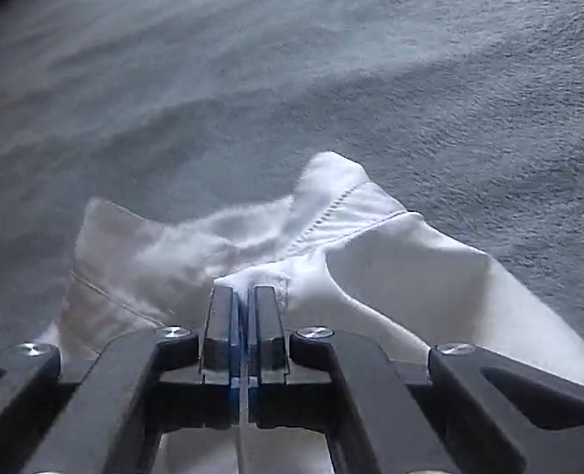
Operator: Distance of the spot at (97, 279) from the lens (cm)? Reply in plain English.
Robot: It's about 32 cm away.
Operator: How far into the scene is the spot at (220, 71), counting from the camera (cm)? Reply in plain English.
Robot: 47 cm or so.
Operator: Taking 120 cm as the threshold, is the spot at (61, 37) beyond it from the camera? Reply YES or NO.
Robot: NO
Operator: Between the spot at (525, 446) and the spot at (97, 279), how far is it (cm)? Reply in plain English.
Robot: About 28 cm.
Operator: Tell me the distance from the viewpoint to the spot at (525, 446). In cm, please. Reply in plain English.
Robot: 7 cm or so.
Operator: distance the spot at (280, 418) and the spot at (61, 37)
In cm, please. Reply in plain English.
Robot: They're about 68 cm apart.
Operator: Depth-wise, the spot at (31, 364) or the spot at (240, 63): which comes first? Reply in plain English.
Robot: the spot at (31, 364)
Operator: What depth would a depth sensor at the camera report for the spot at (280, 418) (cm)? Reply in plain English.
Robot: That's 10 cm.
